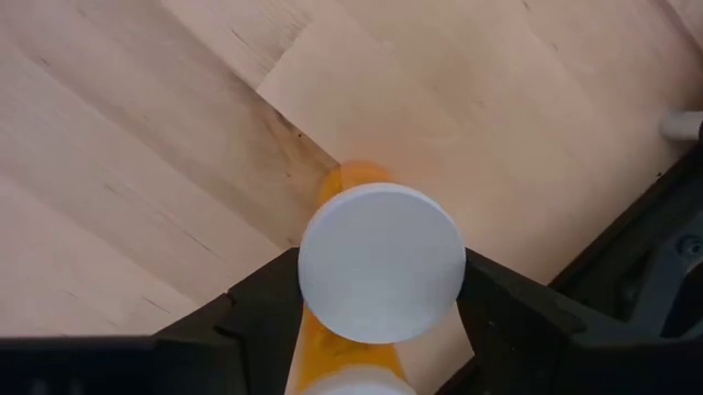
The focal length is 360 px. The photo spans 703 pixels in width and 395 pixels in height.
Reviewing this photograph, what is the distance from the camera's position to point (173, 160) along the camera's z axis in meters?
0.14

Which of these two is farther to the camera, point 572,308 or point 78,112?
point 78,112

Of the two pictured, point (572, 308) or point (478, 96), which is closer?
point (572, 308)

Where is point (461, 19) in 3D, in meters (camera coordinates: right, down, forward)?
(0.044, -0.070, 0.138)

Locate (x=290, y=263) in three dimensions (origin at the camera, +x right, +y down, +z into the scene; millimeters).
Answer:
(-15, 17, 90)

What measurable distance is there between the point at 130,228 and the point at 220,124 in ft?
0.20

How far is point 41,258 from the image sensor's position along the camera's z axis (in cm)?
15.1

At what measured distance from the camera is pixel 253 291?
0.07 meters

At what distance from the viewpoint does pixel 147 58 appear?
0.13 meters

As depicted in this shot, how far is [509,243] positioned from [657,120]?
83 millimetres

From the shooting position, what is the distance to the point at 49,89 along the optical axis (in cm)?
13.4

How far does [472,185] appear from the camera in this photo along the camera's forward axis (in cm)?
15.6

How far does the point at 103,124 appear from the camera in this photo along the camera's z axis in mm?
139

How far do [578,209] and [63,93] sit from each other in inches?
8.71

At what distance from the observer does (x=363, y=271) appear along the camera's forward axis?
8.6cm

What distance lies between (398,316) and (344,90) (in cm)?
9.1

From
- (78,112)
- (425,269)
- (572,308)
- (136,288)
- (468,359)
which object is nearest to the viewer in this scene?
(572,308)

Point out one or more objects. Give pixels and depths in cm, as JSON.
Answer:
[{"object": "white cap", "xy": [378, 263], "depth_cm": 8.6}]
